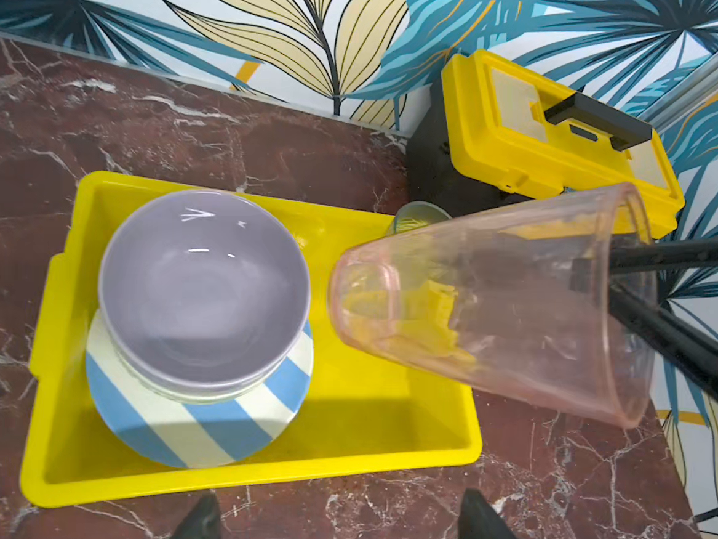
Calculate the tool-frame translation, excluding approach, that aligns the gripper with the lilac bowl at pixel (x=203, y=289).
0.116 m to the left, then 0.088 m down
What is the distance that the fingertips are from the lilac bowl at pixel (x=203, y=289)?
0.299 m
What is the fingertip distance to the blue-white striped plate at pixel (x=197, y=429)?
0.307 m
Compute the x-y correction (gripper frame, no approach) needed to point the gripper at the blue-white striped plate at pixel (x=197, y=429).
0.122 m to the left, then 0.190 m down
